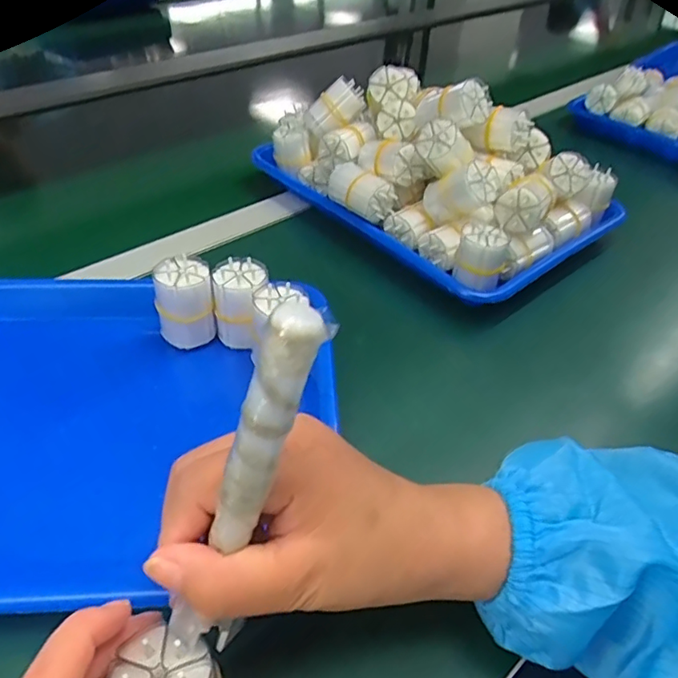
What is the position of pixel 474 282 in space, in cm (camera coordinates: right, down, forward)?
(11.1, -4.6, 46.3)

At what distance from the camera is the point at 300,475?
0.692ft

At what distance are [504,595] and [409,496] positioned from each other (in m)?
0.065

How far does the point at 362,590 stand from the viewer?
0.720ft

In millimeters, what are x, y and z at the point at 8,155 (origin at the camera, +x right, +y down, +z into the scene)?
(-905, -503, 1552)

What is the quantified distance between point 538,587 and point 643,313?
48.2 cm

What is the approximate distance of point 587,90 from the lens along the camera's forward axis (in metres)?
0.785

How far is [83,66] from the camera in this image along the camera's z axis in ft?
4.295

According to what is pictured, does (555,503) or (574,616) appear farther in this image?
(555,503)

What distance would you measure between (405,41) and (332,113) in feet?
5.879

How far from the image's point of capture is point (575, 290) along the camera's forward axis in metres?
0.694

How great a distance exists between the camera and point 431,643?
0.283 meters

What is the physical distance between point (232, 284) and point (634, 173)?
0.641 metres

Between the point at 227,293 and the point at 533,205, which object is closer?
the point at 227,293

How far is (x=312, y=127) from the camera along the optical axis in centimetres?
57.9

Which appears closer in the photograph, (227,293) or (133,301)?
(227,293)

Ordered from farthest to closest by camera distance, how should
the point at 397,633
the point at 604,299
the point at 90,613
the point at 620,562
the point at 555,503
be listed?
the point at 604,299 → the point at 397,633 → the point at 555,503 → the point at 620,562 → the point at 90,613

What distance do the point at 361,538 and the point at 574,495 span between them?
11.1 cm

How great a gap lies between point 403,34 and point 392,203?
1.884 meters

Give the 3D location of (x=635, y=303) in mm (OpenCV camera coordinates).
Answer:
(330, -40, 629)

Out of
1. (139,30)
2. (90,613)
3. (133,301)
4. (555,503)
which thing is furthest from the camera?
(139,30)

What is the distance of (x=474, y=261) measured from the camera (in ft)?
1.484

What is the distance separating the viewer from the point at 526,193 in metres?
0.463
